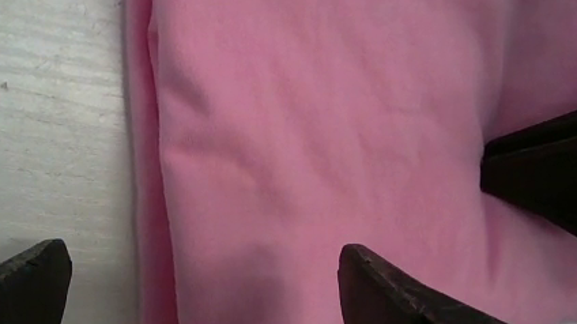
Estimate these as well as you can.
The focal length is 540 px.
- the pink cloth located at <343, 23> left or right of hand: Right.
- the pink cloth located at <343, 23> distance to camera: 17.8 centimeters.
